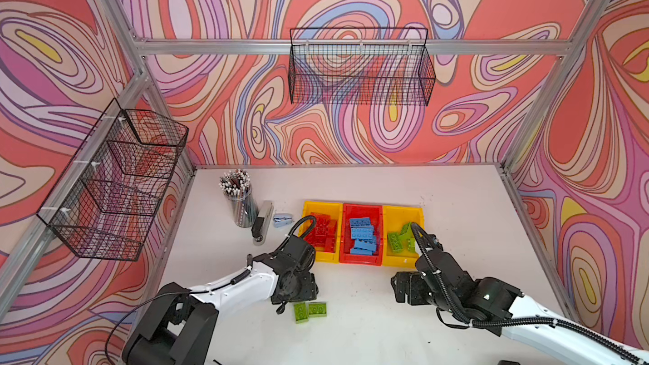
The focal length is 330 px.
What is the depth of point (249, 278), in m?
0.579
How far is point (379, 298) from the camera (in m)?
0.915
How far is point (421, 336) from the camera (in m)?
0.849
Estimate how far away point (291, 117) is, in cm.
113.5
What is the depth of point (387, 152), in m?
1.257
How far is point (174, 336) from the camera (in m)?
0.471
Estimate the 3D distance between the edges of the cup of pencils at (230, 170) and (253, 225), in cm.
19.1
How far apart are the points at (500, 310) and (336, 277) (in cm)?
49.8
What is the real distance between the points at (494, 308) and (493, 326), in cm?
3.3
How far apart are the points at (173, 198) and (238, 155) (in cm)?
27.4
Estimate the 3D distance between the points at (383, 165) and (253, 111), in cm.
51.8
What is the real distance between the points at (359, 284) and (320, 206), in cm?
26.6
